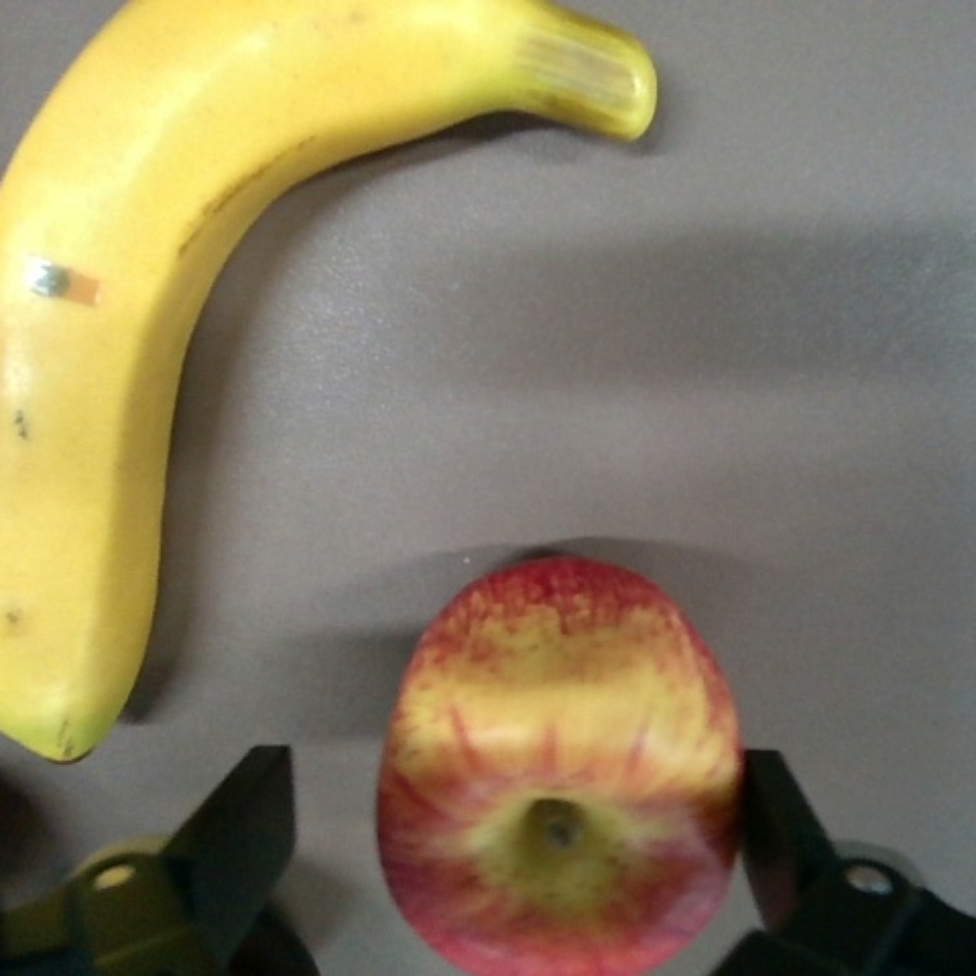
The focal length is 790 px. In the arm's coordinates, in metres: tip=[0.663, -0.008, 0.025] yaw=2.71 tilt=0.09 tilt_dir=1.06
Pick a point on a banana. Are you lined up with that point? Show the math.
Banana: at (155, 344)
Spot straight below the gripper: (516, 794)
Offset right in the image ~ -0.065 m
Offset up in the image ~ 0.093 m
Image right, in the arm's axes = (cos(yaw), sin(yaw)) = (cos(2.71), sin(2.71)) = (-0.908, 0.418)
Image up, in the arm's axes = (-sin(yaw), cos(yaw)) = (-0.418, -0.908)
Move = offset right * image right + offset up * image up = -0.065 * (-0.908, 0.418) + 0.093 * (-0.418, -0.908) = (0.020, -0.112) m
New position = tip + move = (0.663, -0.008) + (0.020, -0.112) = (0.683, -0.120) m
Length of the move = sqrt(0.020**2 + (-0.112)**2) = 0.114 m
Lined up (within 0.02 m)? 0.114 >= 0.02, so no
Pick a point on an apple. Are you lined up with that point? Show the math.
Apple: at (560, 798)
Spot straight below the gripper: (516, 794)
Offset right in the image ~ 0.010 m
Offset up in the image ~ 0.019 m
Image right, in the arm's axes = (cos(yaw), sin(yaw)) = (cos(2.71), sin(2.71)) = (-0.908, 0.418)
Image up, in the arm's axes = (-sin(yaw), cos(yaw)) = (-0.418, -0.908)
Move = offset right * image right + offset up * image up = 0.010 * (-0.908, 0.418) + 0.019 * (-0.418, -0.908) = (-0.017, -0.013) m
New position = tip + move = (0.663, -0.008) + (-0.017, -0.013) = (0.646, -0.021) m
Length of the move = sqrt((-0.017)**2 + (-0.013)**2) = 0.021 m
Lined up (within 0.02 m)? 0.021 >= 0.02, so no
